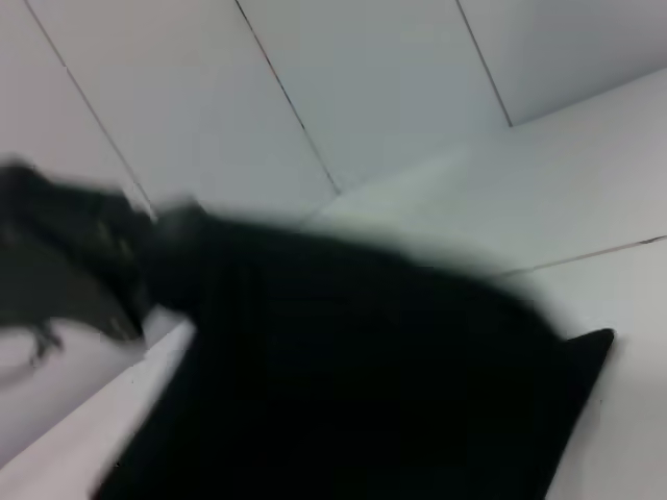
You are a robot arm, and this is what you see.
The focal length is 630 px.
From the camera's point of view, which is nearer: pixel (451, 40) or pixel (335, 143)?
Pixel (451, 40).

From the camera's point of view, which is nearer: pixel (634, 95) or pixel (148, 46)?
Pixel (634, 95).

From the camera's point of view, which is nearer: pixel (614, 308) or pixel (642, 181)?
Pixel (614, 308).

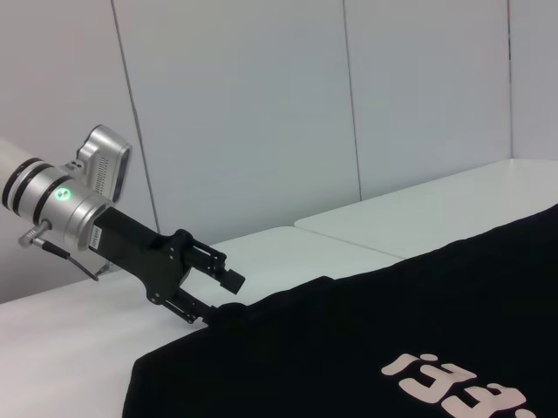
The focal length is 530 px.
From the camera's point of view, which is nearer: pixel (147, 105) or pixel (193, 324)?
Pixel (193, 324).

From the camera's point of view, which is nearer: pixel (282, 41) or the green light near (64, 194)?
The green light near (64, 194).

